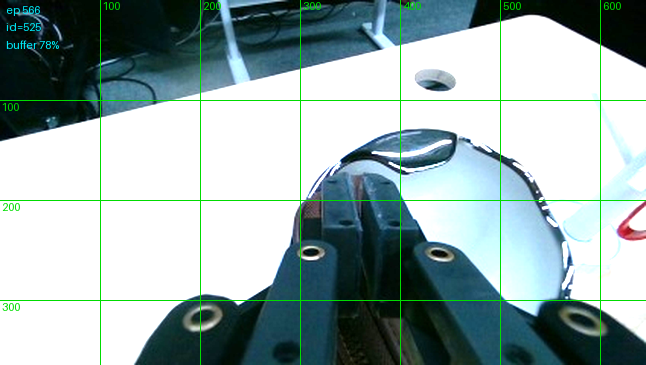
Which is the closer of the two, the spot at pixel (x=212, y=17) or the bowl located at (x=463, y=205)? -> The bowl located at (x=463, y=205).
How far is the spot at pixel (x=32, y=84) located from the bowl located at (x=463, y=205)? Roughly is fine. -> Approximately 59 inches.
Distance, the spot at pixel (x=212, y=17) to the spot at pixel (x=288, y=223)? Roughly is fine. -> Approximately 75 inches.
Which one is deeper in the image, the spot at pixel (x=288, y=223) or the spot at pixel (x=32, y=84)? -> The spot at pixel (x=32, y=84).
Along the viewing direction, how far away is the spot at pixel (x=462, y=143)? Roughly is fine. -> Approximately 7 inches.
